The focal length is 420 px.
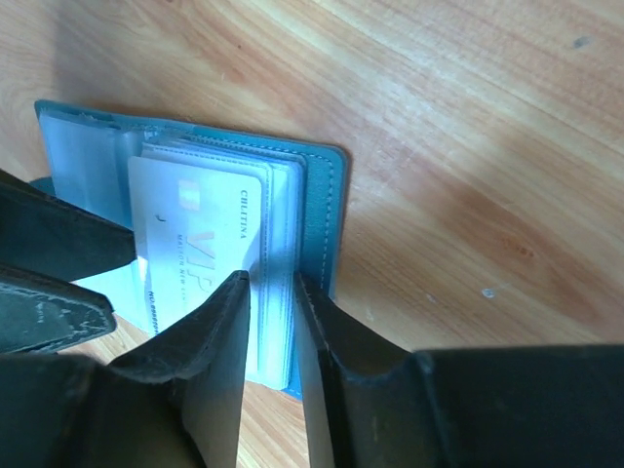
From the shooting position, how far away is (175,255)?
0.164 m

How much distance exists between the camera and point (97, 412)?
0.036 meters

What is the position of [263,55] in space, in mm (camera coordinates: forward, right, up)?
(132, -16, 57)

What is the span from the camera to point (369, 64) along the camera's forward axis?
0.383 ft

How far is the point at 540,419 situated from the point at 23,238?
174 mm

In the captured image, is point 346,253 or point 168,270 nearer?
point 346,253

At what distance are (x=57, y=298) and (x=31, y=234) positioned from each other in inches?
1.98

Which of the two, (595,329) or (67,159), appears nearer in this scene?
(595,329)

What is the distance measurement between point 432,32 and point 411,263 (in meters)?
0.064

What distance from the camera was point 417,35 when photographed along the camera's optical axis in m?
0.108

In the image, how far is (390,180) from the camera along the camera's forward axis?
125mm

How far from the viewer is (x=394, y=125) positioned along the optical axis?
11.9 cm

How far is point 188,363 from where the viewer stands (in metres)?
0.070

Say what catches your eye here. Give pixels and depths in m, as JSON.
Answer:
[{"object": "card holder", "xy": [326, 209], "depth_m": 0.136}, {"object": "white card", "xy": [193, 235], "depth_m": 0.157}]

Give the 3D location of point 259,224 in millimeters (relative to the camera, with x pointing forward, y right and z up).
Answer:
(143, -18, 3)

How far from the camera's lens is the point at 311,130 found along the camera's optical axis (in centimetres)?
13.2

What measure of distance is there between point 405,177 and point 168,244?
9.6 centimetres
